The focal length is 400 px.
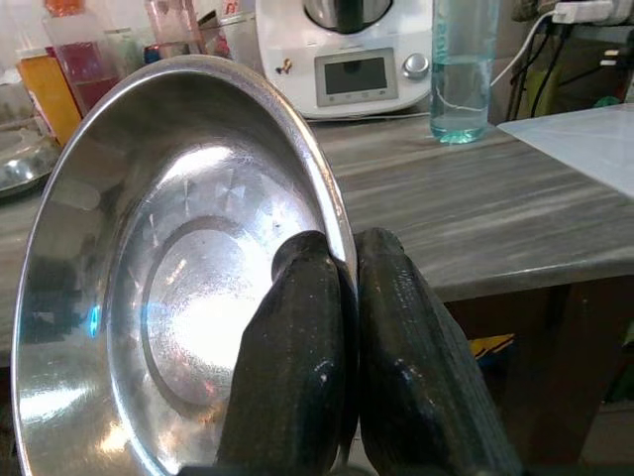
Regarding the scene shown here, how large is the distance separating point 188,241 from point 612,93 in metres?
0.685

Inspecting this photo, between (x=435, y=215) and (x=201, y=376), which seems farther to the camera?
(x=435, y=215)

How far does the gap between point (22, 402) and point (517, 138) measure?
1.698ft

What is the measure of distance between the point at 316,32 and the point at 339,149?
218mm

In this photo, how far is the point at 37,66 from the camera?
0.568 meters

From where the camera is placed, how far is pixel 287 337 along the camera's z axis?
6.1 centimetres

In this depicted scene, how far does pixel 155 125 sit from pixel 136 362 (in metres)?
0.101

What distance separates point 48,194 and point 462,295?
234mm

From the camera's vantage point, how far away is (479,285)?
0.851 feet

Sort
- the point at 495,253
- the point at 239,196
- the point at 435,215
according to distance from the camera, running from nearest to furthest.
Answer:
the point at 239,196 < the point at 495,253 < the point at 435,215

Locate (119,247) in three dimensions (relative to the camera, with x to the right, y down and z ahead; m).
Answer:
(-0.090, 0.006, 0.183)

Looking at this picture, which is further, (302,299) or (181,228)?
(181,228)

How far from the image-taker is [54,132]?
0.602 metres

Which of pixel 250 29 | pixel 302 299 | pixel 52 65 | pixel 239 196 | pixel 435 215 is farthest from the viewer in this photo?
pixel 250 29

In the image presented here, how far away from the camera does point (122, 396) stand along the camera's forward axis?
0.566 ft

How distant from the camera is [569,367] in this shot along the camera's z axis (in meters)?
0.340

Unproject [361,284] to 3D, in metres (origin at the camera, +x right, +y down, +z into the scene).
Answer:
(0.008, 0.009, 0.076)

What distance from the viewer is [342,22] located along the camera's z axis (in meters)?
0.589

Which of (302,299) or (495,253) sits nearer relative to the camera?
(302,299)

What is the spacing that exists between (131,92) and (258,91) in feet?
0.205

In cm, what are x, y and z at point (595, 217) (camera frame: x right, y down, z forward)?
(21.1, -1.2, 30.1)

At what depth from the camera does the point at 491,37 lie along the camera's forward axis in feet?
1.398

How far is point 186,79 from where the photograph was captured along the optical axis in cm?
12.2
